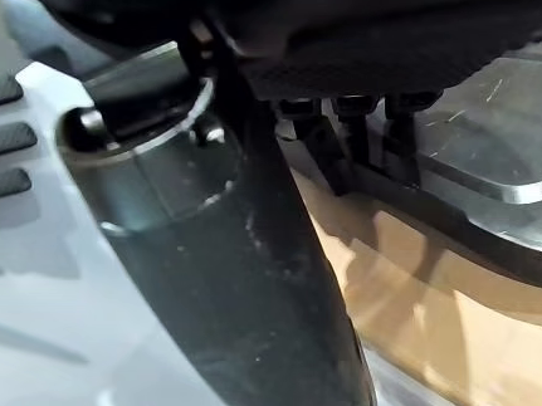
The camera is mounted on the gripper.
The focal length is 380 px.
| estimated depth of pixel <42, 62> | 6 centimeters. |
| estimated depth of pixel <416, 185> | 15 centimeters. |
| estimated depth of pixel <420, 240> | 14 centimeters. |
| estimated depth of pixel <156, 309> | 6 centimeters. |
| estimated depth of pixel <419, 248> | 14 centimeters. |
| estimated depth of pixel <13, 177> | 22 centimeters. |
